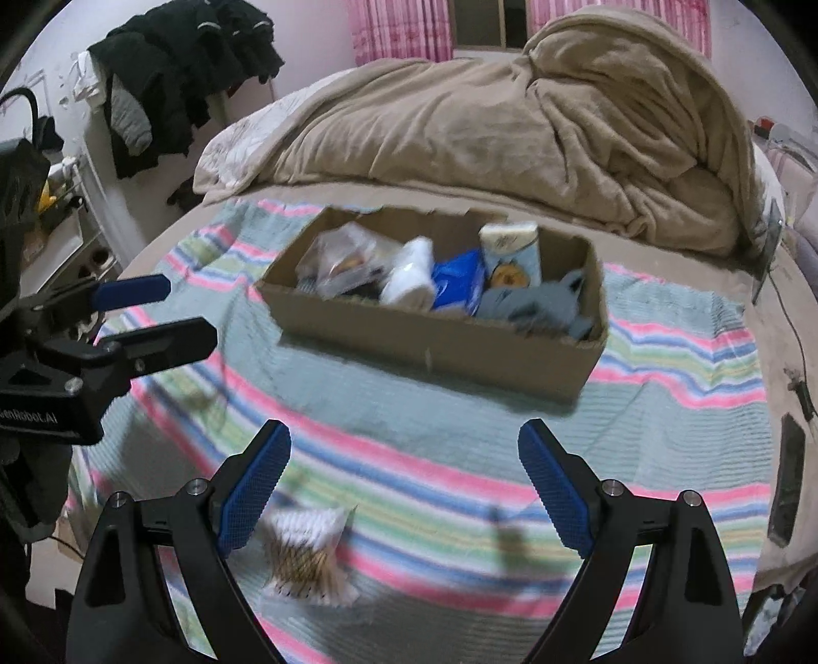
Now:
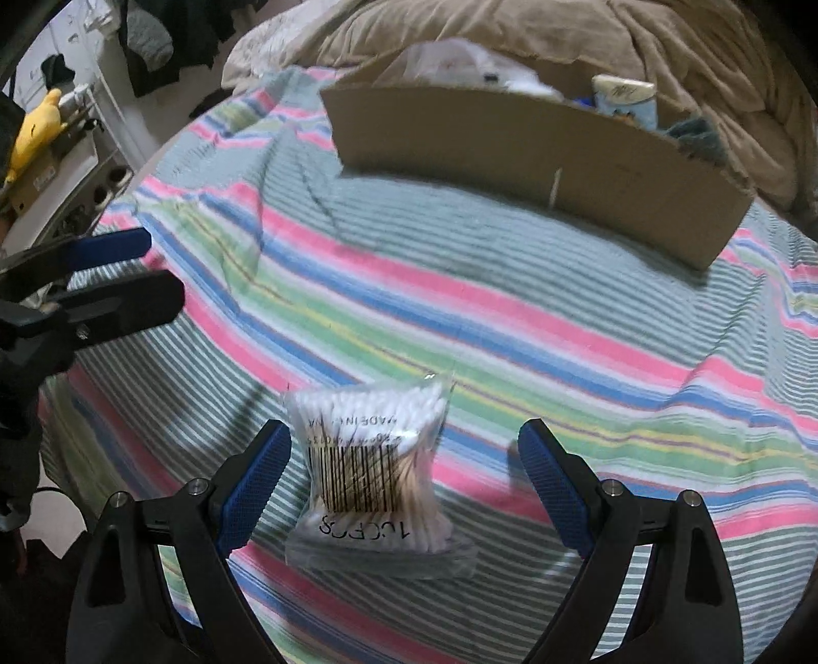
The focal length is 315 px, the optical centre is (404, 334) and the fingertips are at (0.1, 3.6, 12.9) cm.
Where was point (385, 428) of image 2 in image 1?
[306, 535]
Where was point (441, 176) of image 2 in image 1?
[351, 348]
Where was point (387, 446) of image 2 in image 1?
[308, 545]
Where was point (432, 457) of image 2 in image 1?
[338, 552]
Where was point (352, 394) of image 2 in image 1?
[288, 514]
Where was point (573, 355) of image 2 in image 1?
[439, 485]
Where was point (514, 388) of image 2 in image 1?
[397, 508]
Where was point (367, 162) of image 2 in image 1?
[298, 331]
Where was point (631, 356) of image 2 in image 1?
[485, 484]
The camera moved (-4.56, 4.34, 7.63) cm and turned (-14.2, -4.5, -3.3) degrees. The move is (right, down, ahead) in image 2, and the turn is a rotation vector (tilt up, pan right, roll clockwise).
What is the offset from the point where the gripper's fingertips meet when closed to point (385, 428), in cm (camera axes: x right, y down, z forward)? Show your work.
Match in image 1: (306, 535)
Lens distortion: too large to triangulate
Depth by eye: about 11.3 cm
Right of the camera = (x - centre x) * depth / focal length = (385 - 404) * 11.3 / 315 = -0.7 cm
Down from the camera = (y - centre y) * depth / focal length = (428 - 334) * 11.3 / 315 = 3.4 cm
From the fingertips = (right, down, depth) - fingertips = (-0.7, 3.4, 11.3) - (0.1, 3.6, 12.9) = (-0.8, -0.2, -1.6) cm
Between the fingers? yes
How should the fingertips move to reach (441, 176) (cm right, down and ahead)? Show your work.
Match in image 1: (351, 348)
Lens distortion: too large to triangulate
Depth by eye: about 17.2 cm
Right of the camera: about 2.2 cm
Down from the camera: about -9.5 cm
From the fingertips = (right, down, depth) - fingertips = (2.2, -9.5, 17.2) - (0.1, 3.6, 12.9) = (2.1, -13.1, 4.3) cm
Between the fingers? no
